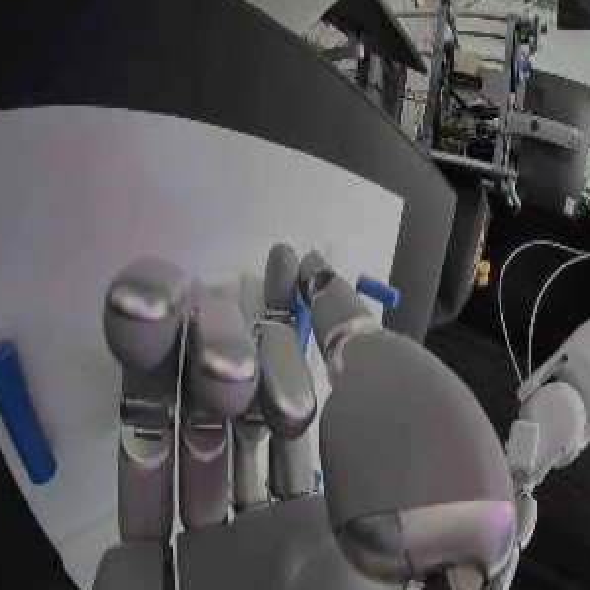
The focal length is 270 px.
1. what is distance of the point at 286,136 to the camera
6.5 inches.
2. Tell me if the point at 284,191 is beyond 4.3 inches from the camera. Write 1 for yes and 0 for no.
1
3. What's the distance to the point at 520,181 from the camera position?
35.5 inches.
